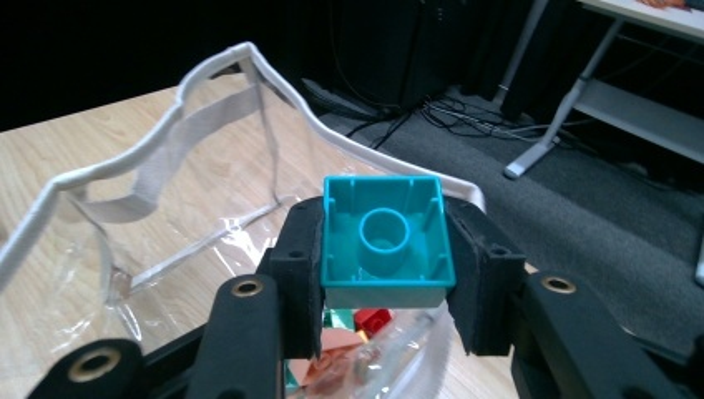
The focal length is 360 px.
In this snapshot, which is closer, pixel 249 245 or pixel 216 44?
pixel 249 245

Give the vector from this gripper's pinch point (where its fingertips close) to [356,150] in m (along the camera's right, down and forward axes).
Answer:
(-0.006, -0.035, 0.097)

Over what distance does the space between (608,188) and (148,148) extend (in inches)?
76.15

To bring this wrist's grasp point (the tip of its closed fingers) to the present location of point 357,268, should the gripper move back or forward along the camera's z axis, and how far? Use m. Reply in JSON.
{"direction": "back", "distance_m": 0.022}

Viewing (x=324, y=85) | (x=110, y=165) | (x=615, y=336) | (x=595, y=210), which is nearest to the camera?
(x=615, y=336)

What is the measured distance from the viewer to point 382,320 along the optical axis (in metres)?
0.318

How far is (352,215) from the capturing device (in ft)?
0.323

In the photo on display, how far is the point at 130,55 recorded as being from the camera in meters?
1.132

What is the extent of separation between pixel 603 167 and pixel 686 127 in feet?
1.223

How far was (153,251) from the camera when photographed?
0.375 m

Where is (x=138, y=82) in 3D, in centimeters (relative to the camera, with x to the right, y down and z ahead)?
(-70.7, -39.0, 119.3)

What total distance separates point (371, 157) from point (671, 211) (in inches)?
77.34

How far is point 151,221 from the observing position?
402mm

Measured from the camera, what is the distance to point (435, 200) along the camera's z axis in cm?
9.1

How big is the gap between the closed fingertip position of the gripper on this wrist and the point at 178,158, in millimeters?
220

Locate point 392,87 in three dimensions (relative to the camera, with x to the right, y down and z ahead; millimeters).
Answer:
(187, -513, 1650)

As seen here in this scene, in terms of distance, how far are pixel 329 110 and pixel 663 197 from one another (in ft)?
5.271

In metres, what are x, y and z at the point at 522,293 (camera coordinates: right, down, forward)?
(0.033, 0.018, 0.069)

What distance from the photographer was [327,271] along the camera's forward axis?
0.084m

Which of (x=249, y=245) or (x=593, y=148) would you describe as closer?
(x=249, y=245)

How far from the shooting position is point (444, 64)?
181.6cm

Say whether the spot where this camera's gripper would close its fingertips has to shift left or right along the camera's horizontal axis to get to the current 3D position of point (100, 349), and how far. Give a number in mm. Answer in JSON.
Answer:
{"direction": "left", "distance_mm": 47}

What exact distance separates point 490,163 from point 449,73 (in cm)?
59.6

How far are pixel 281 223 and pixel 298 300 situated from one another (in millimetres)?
361

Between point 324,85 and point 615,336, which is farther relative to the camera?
point 324,85

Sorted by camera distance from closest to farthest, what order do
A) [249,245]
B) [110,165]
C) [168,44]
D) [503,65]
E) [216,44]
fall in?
[110,165] < [249,245] < [168,44] < [216,44] < [503,65]

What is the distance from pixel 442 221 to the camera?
8.8 cm
